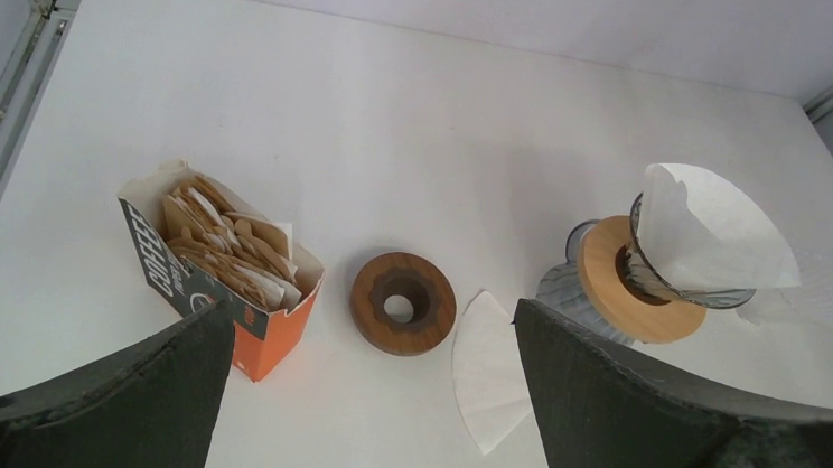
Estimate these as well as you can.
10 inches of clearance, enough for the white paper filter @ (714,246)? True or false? true
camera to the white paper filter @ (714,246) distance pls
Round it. 0.33 meters
